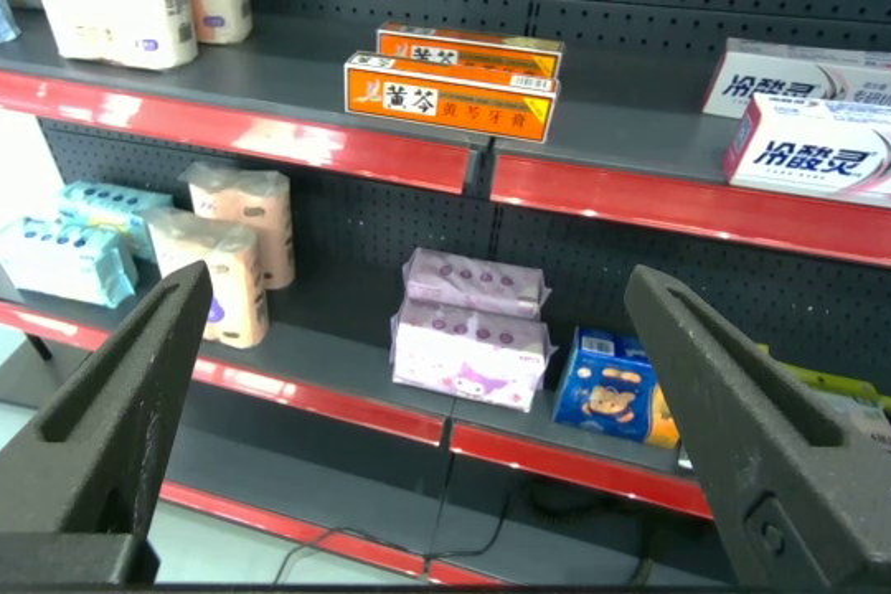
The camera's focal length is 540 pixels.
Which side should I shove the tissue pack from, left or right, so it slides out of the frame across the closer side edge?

right

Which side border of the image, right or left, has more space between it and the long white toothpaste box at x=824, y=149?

left

